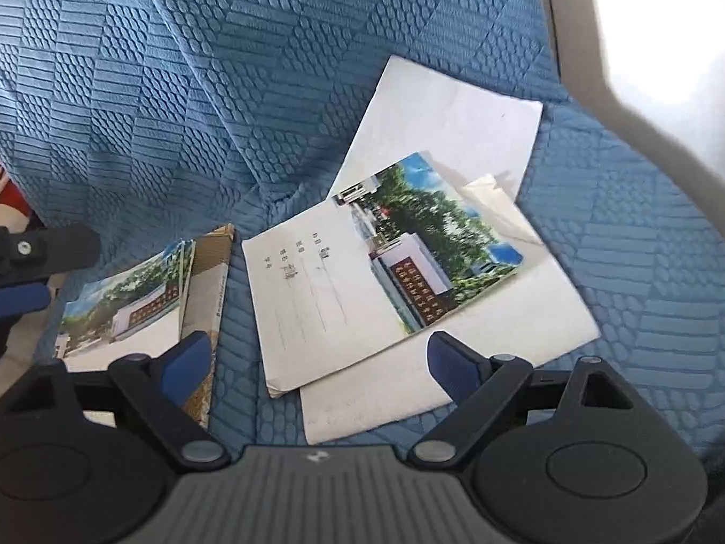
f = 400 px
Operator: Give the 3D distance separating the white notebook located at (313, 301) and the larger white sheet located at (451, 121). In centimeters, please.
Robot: 22.0
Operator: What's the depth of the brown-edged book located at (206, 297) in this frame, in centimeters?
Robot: 34.4
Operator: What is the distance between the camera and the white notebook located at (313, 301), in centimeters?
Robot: 30.1
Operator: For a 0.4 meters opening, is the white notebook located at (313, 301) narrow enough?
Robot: Yes
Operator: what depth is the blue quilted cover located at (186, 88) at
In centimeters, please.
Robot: 35.2
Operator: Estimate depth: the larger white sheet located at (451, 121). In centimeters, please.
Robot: 36.0
